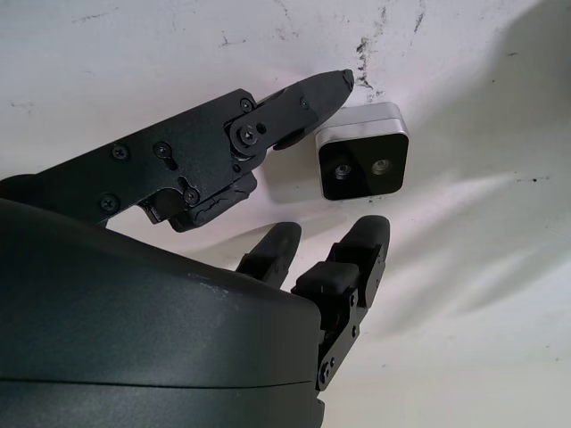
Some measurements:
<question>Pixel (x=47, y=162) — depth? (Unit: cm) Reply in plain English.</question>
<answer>The estimated depth of pixel (x=47, y=162) from the camera is 17.5 centimeters.</answer>
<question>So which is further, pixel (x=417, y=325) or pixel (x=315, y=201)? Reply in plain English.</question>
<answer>Of pixel (x=417, y=325) and pixel (x=315, y=201), the camera is farther from pixel (x=417, y=325).</answer>
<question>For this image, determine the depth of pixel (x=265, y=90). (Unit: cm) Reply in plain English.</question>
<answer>In camera coordinates, pixel (x=265, y=90) has a depth of 15.1 centimeters.</answer>
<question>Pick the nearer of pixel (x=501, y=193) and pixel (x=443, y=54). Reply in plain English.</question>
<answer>For pixel (x=501, y=193) versus pixel (x=443, y=54), closer to the camera is pixel (x=443, y=54).</answer>
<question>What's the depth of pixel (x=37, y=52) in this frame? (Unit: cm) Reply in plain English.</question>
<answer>Pixel (x=37, y=52) lies at roughly 13.3 centimeters from the camera.</answer>
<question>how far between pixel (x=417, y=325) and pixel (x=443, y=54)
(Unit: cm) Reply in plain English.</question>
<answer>The 3D distance between pixel (x=417, y=325) and pixel (x=443, y=54) comes to 32.1 centimeters.</answer>
